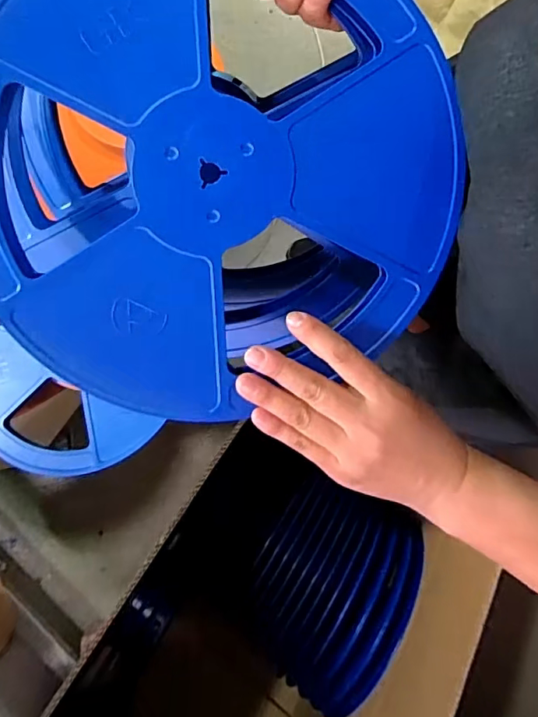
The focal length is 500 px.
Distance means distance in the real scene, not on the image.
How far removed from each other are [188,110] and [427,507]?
0.30 meters

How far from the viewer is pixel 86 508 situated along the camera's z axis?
121.2 centimetres

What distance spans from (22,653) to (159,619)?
1.119 feet

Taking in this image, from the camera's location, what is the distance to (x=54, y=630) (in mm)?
1117

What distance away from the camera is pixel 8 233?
30.9 centimetres

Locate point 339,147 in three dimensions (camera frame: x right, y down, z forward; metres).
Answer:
(0.045, -0.140, 0.303)

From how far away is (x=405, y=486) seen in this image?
359mm

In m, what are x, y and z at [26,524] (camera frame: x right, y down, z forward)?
(-0.542, 0.331, 1.216)

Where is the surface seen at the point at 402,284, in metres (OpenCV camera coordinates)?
(0.088, -0.056, 0.338)

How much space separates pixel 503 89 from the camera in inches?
9.42

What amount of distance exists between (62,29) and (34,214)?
0.14 meters

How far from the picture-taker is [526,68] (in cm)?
22.5

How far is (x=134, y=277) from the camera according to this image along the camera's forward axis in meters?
0.33

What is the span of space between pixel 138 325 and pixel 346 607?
74.9 centimetres

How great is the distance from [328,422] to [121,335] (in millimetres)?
145

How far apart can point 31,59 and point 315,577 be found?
86.7 cm

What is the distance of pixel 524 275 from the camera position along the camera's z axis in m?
0.25

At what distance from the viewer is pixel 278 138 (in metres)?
0.29
